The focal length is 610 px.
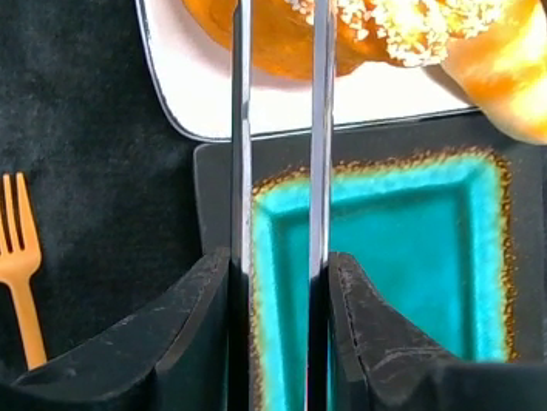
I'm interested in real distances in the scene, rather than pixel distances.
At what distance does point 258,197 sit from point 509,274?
0.556 feet

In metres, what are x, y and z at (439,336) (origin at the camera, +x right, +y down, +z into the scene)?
(0.098, 0.077, 0.352)

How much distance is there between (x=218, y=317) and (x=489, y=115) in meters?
0.243

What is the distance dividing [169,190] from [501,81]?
165 mm

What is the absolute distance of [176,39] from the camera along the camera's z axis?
0.251m

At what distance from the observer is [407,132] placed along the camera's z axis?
311mm

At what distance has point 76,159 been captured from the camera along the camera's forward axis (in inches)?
10.11

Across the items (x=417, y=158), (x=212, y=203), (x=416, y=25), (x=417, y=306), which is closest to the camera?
(x=416, y=25)

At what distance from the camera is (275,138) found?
0.279 metres

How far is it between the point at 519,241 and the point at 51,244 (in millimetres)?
259

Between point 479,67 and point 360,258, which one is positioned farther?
point 360,258

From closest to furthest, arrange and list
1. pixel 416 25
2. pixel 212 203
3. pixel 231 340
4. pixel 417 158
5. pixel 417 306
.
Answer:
1. pixel 231 340
2. pixel 416 25
3. pixel 212 203
4. pixel 417 158
5. pixel 417 306

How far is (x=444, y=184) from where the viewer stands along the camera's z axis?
33.5 centimetres

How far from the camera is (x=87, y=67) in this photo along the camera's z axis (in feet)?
0.829

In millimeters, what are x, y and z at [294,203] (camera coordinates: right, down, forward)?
(11, -1, 299)

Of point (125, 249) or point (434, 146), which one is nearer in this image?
point (125, 249)

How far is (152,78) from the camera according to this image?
249mm

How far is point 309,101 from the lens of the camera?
27.7 centimetres

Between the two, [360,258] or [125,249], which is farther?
[360,258]

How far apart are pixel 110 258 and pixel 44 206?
0.037 meters

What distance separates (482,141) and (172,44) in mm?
182

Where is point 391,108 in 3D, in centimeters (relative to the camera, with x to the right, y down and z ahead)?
(5.9, -4.8, 29.9)

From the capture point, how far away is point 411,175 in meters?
0.324
